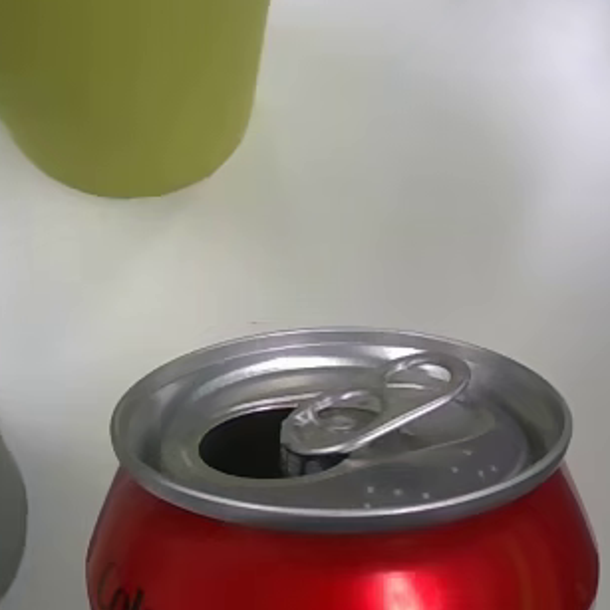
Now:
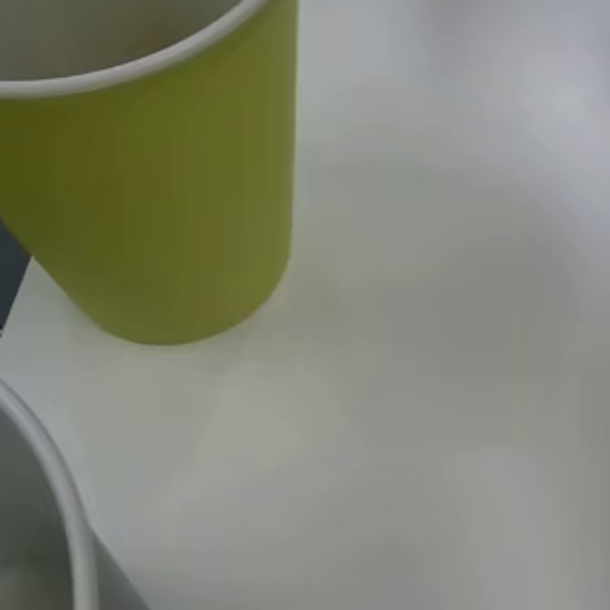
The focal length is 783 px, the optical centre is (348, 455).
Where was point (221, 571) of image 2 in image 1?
[105, 435]
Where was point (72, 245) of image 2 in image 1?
[0, 53]
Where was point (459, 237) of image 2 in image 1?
[426, 152]
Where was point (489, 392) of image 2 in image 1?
[417, 315]
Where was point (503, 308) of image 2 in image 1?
[452, 235]
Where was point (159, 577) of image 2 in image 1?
[41, 428]
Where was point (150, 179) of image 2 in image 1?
out of view
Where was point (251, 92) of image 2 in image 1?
out of view
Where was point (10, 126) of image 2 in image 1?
out of view
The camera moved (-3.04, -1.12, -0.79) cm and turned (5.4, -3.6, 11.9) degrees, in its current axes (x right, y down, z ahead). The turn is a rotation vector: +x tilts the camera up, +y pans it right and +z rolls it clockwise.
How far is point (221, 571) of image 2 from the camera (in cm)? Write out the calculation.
Same point in image 1: (105, 435)
Lens distortion: small
With the camera's turn undone = (105, 435) rotated by (-5.4, 3.6, -11.9) degrees = (165, 553)
Shift in x = 165 - 221 = -56 px
Pixels from centre = 165 - 348 = -183 px
Depth = (focal length * move right - pixels from centre * move ahead) / shift = (783 * (-3.04) - (-183) * (-0.79)) / (-56) = (-2380.32 - 144.57) / (-56) = -2524.89 / (-56) = 45.1 cm
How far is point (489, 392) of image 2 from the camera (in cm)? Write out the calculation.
Same point in image 1: (417, 315)
Lens distortion: small
With the camera's turn undone = (417, 315) rotated by (-5.4, 3.6, -11.9) degrees = (443, 373)
Shift in x = 443 - 489 = -46 px
Pixels from centre = 443 - 348 = 95 px
Depth = (focal length * move right - pixels from centre * move ahead) / shift = (783 * (-3.04) - 95 * (-0.79)) / (-46) = (-2380.32 - (-75.05)) / (-46) = -2305.27 / (-46) = 50.1 cm
